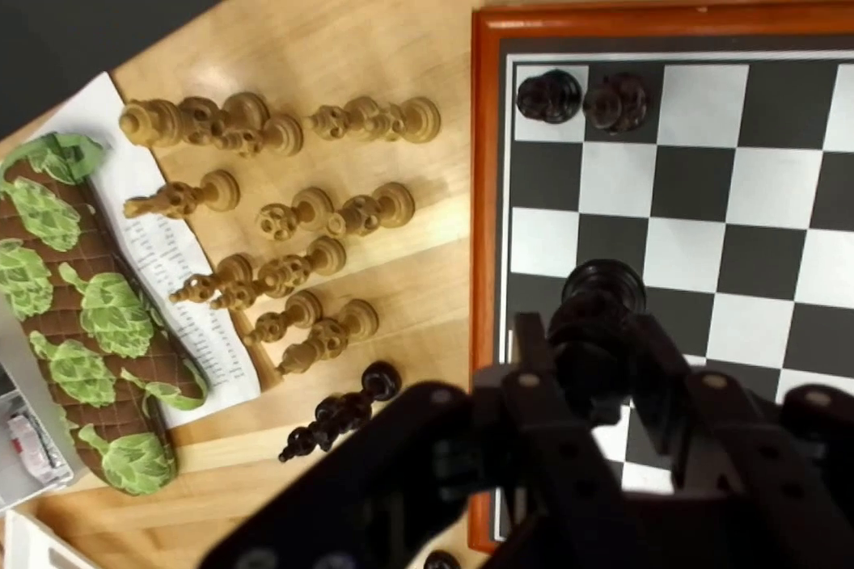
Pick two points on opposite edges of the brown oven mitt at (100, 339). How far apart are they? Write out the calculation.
True span: about 30.7 cm
Edge pixels: (16, 149), (165, 484)
Span in pixels = sqrt((165 - 16)^2 + (484 - 149)^2) = 367 px
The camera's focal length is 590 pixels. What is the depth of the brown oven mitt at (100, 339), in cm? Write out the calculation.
Distance from the camera = focal length * true span / span in pixels = 590 * 30.7 / 367 = 49.4 cm
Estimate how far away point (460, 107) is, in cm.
36.9
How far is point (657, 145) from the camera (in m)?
0.321
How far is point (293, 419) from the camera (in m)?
0.493
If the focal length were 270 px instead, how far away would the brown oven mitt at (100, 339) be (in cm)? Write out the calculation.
Distance from the camera = focal length * true span / span in pixels = 270 * 30.7 / 367 = 22.6 cm
